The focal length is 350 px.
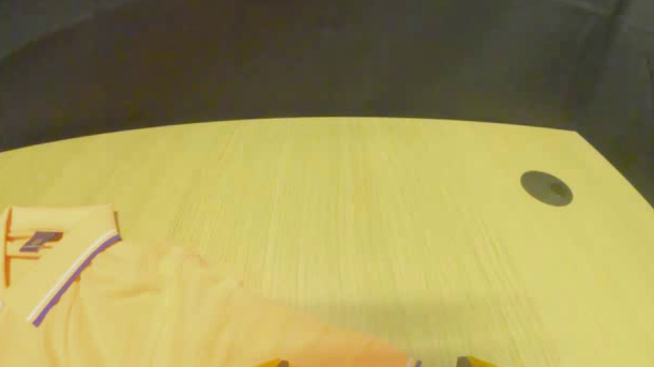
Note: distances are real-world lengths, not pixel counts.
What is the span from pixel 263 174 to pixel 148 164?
12.3 cm

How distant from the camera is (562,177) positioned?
0.274 metres

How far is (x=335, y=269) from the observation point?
0.637 feet

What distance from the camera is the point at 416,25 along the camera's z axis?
321 mm

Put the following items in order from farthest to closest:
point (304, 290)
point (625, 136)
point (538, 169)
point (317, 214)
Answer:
point (625, 136) > point (538, 169) > point (317, 214) > point (304, 290)

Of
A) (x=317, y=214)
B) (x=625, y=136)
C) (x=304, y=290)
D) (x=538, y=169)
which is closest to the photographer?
(x=304, y=290)

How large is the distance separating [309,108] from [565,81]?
0.318m

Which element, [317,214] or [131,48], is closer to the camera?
[317,214]

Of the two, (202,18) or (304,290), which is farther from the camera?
(202,18)

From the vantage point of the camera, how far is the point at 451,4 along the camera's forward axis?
0.996 ft

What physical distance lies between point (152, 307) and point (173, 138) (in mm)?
221

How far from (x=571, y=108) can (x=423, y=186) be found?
28.1cm

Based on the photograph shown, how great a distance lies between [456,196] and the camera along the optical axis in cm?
24.9

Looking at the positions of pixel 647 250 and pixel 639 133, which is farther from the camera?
pixel 639 133

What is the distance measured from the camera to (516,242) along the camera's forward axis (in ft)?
0.676

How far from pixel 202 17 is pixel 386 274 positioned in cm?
33.8

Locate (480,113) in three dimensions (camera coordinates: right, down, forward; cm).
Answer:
(17.9, -9.9, 37.3)

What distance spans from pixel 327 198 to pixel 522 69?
29.5cm

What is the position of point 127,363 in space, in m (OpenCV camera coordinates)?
(-0.109, 0.100, 0.132)

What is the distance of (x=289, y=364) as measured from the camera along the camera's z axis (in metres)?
0.144

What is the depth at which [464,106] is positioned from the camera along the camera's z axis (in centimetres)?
36.9

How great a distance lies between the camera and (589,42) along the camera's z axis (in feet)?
0.971

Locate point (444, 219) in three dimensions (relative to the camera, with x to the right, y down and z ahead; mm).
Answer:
(82, 28, 227)
